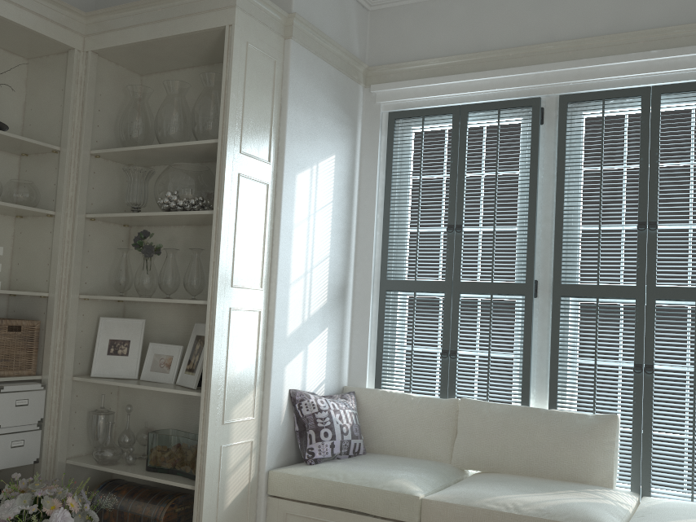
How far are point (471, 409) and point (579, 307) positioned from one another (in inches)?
29.4

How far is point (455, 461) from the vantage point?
3.62 meters

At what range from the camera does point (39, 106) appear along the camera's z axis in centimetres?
376

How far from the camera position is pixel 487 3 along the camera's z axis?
13.0ft

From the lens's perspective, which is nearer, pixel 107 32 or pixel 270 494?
pixel 270 494

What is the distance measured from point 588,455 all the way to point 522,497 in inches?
19.8

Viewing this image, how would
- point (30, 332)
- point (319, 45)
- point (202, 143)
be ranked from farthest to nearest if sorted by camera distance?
point (319, 45) → point (30, 332) → point (202, 143)

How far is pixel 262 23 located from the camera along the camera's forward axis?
341cm

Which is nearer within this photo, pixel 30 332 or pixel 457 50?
pixel 30 332

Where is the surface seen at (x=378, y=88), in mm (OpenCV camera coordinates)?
(176, -997, 4184)

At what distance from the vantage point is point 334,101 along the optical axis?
3.95 m

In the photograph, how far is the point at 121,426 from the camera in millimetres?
3834

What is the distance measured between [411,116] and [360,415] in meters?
1.68

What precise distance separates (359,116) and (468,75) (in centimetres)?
67

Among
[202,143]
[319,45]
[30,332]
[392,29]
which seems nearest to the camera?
[202,143]

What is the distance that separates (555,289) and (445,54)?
4.76 feet

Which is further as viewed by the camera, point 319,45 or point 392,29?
point 392,29

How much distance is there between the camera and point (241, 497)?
10.8 ft

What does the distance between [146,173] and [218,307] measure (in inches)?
37.2

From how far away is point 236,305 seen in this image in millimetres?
3252

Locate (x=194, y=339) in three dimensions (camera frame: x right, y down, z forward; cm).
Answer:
(-74, 38, 346)

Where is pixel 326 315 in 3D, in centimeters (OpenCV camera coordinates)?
(-12, 29, 389)

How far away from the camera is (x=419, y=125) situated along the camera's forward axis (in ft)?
13.5
